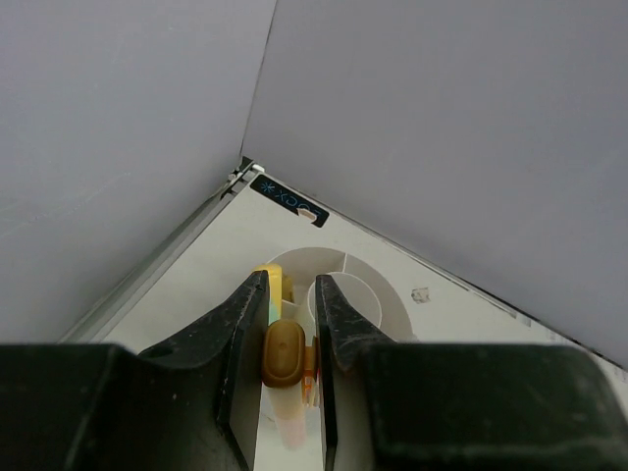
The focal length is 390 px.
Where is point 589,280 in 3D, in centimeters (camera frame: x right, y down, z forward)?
(35.7, 5.2, 48.2)

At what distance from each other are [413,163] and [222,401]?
43.6 cm

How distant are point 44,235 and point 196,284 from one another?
0.517 ft

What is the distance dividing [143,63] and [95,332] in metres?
0.238

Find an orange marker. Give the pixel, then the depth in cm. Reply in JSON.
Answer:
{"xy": [283, 356], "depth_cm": 11.8}

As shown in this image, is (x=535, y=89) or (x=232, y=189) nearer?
(x=535, y=89)

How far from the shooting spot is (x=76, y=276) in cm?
33.2

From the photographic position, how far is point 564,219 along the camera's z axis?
0.443 meters

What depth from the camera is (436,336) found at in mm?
458

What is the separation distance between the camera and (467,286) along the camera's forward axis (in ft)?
1.799

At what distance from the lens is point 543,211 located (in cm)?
44.7

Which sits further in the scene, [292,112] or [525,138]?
[292,112]

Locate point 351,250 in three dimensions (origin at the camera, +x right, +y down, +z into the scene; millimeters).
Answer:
(58, 15, 498)

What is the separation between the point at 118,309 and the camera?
368mm

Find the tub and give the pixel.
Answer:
(344, 285)

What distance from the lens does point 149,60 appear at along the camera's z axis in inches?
10.78

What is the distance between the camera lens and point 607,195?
1.334 ft

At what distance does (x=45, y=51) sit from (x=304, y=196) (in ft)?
1.188
